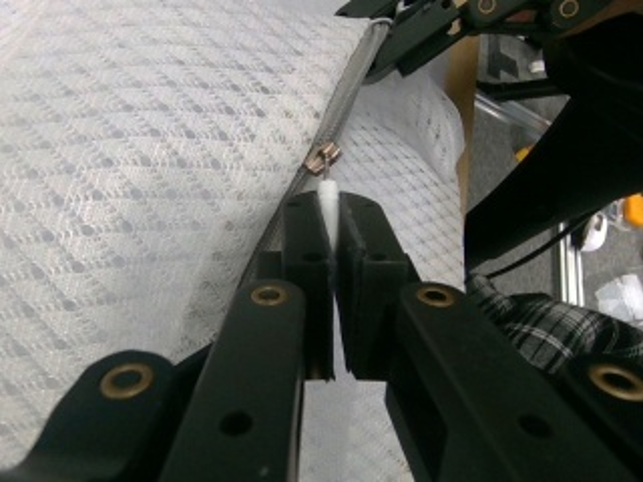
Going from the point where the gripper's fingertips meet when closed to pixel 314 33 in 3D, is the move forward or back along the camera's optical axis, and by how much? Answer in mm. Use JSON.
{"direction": "forward", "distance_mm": 24}

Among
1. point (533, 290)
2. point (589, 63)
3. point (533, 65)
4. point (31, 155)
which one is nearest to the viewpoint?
point (31, 155)

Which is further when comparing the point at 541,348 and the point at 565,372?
the point at 541,348

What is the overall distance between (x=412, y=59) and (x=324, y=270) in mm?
97

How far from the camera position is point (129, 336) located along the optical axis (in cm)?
11.8

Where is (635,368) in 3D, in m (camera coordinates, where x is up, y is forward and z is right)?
(-0.018, 0.064, 0.044)

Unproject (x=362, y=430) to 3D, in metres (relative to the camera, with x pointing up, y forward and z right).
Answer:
(-0.063, 0.144, 0.013)

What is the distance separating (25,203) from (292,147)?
0.074 metres

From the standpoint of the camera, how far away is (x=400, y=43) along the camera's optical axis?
14.1 cm

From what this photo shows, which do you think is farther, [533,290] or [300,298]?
[533,290]

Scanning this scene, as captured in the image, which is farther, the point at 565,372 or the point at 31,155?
the point at 31,155

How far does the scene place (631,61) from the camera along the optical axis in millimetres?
227

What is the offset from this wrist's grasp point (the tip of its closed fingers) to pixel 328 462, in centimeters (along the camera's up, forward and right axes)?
(-6.7, 2.4, -0.2)

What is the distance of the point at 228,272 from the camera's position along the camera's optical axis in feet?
0.432

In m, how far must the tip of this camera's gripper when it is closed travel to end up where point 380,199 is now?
0.051

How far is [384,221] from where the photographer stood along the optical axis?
95 millimetres

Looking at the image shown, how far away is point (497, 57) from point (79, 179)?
146.6 cm

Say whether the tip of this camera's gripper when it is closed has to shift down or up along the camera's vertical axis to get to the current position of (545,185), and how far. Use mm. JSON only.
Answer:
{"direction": "up", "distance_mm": 45}

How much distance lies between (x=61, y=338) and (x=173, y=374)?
6.9 cm

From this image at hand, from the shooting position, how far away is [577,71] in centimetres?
23.1

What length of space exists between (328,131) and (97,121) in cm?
6.5

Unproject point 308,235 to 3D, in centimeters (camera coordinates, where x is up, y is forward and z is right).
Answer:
(0.1, 9.2, -0.3)

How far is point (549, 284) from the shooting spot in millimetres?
1082

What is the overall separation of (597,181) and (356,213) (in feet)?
0.984

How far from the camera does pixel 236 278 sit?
0.131m

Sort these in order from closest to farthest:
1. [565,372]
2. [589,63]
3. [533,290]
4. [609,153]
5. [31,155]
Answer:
[565,372], [31,155], [589,63], [609,153], [533,290]

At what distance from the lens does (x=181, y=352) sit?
126mm
